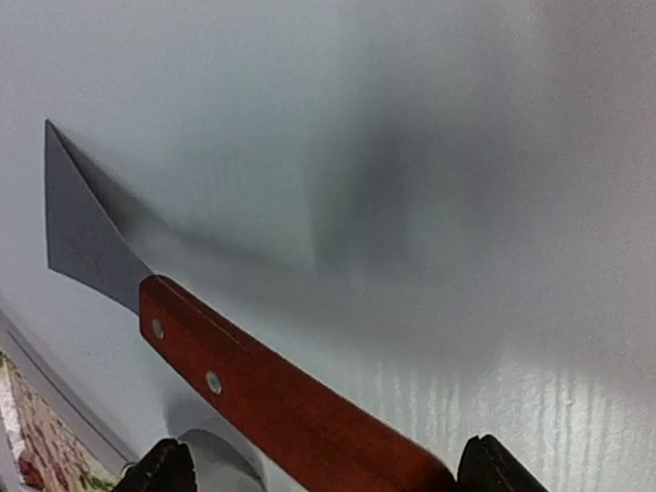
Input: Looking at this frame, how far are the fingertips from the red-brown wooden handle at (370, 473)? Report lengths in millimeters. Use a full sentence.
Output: The Euclidean distance from the gripper fingertips to the red-brown wooden handle is 9 millimeters.
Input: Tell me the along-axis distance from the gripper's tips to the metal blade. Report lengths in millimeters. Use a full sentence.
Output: The remaining forward travel before the fingers are even with the metal blade is 122 millimeters.
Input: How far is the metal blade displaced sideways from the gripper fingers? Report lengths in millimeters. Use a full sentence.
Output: Lining my fingers up with the metal blade takes a sideways move of 117 millimeters left.
